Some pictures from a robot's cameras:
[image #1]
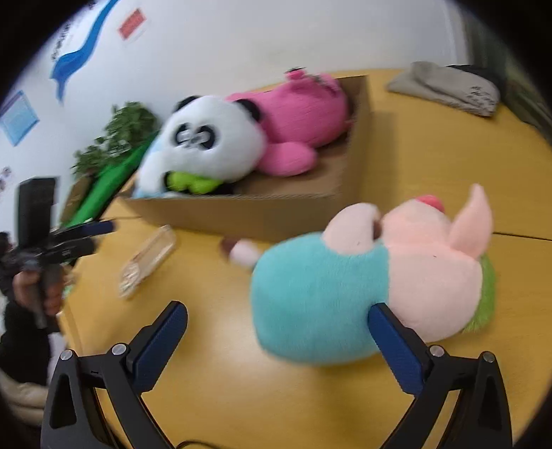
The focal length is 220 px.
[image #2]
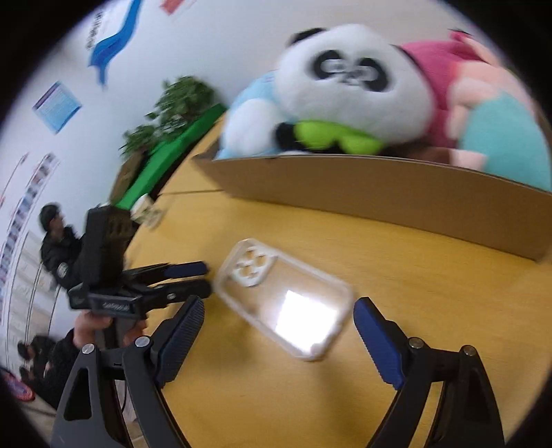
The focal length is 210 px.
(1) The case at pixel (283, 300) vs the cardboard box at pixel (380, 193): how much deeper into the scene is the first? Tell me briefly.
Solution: 5.2cm more distance.
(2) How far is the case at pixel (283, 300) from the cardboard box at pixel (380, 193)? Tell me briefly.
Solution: Around 13.8cm.
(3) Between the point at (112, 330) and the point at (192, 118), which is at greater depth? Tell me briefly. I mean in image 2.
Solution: The point at (192, 118), I'd say.
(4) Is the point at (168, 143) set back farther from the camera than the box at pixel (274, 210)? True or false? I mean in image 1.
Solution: True
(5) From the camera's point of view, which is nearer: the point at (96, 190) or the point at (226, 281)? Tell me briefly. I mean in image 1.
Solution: I'd say the point at (226, 281).
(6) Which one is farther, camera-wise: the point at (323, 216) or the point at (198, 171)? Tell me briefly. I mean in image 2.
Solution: That would be the point at (198, 171).
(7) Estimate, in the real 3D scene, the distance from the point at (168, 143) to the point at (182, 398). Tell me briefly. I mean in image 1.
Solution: ~30.9cm
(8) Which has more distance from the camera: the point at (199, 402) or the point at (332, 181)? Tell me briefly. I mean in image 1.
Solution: The point at (332, 181), I'd say.
